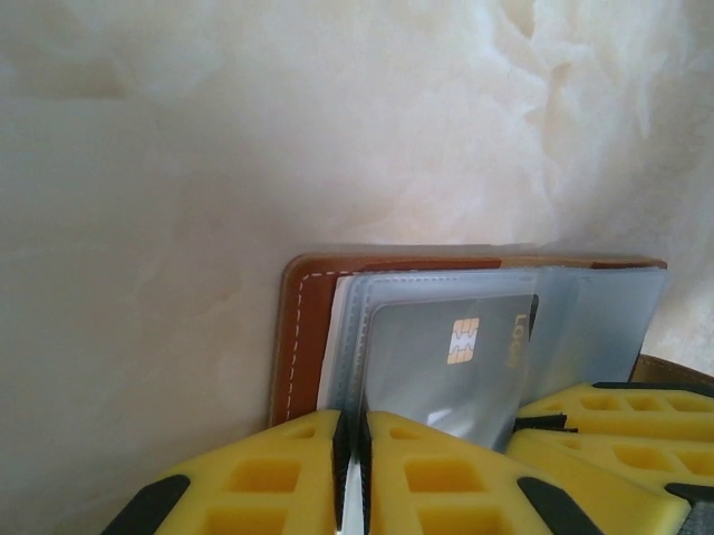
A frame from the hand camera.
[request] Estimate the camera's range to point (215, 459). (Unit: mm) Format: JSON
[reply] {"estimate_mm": 69}
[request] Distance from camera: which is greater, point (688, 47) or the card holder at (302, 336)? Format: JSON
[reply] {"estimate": "point (688, 47)"}
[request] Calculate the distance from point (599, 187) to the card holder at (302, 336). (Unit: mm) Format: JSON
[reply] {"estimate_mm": 105}
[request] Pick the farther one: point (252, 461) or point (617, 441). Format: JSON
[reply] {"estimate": "point (617, 441)"}
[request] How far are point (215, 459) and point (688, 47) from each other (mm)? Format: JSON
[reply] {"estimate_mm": 177}
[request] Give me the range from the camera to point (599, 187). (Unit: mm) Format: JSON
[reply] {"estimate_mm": 132}
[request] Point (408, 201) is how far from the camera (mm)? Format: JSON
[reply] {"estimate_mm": 92}
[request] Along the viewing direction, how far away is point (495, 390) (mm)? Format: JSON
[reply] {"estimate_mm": 118}
